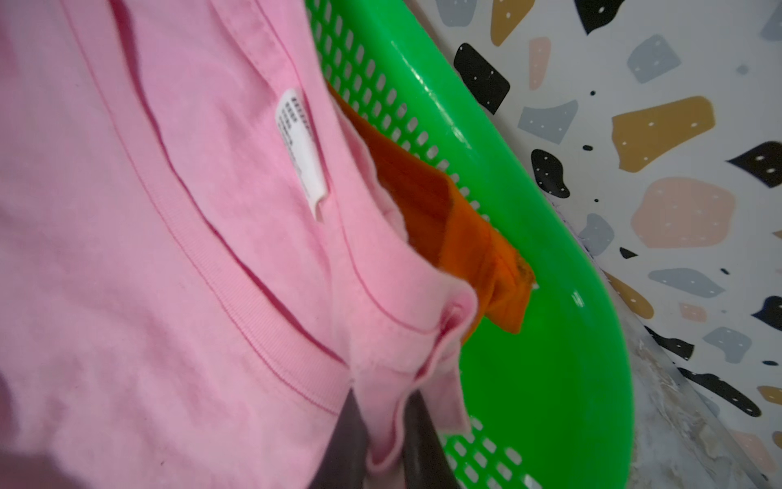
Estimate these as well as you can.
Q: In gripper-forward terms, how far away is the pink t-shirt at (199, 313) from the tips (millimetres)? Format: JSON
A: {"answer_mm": 20}
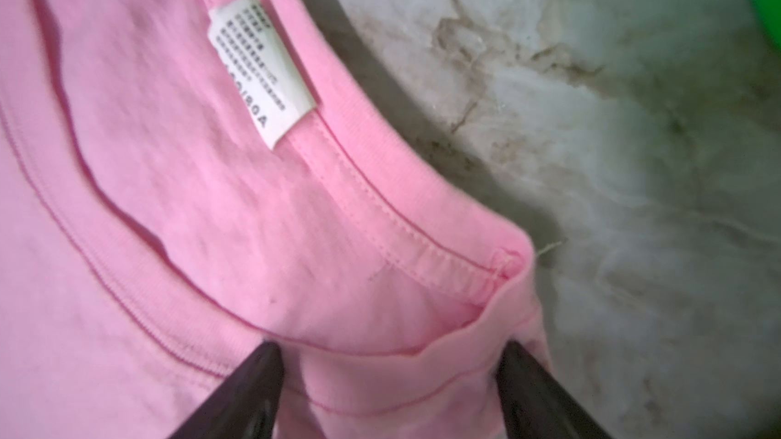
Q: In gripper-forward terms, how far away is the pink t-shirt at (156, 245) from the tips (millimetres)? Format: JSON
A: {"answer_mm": 11}
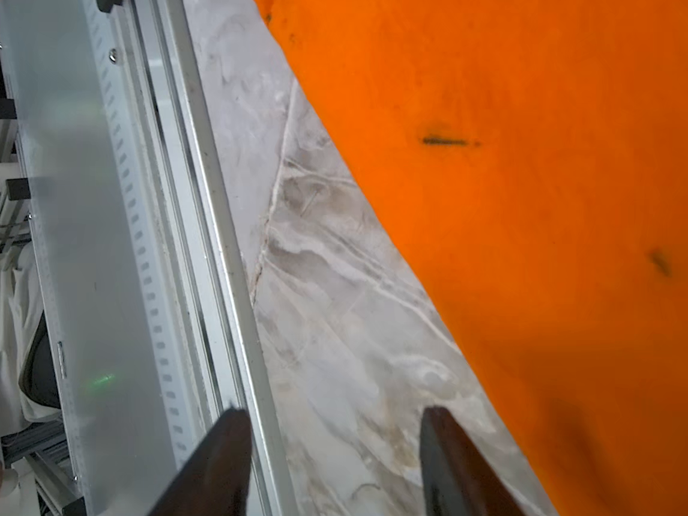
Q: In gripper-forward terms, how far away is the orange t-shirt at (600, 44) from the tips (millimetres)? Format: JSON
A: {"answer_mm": 14}
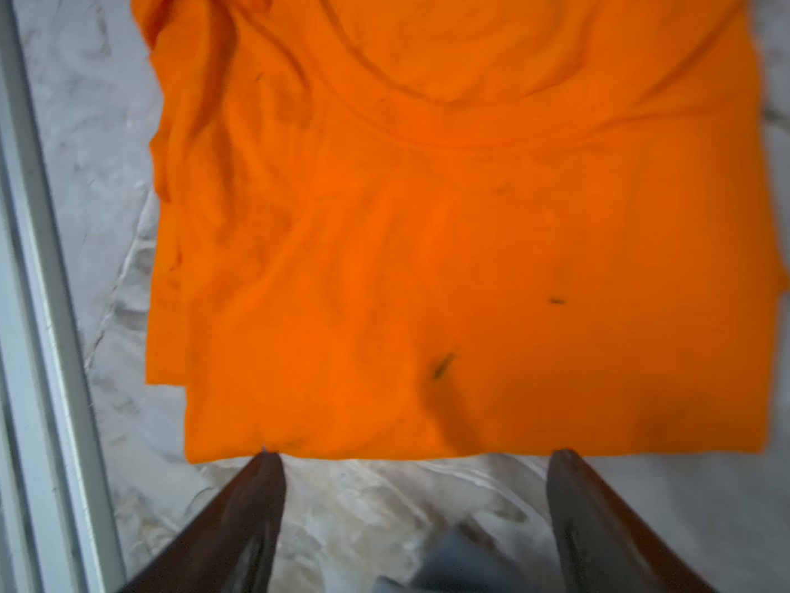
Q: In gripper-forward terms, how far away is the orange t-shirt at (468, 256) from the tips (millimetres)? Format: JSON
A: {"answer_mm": 70}
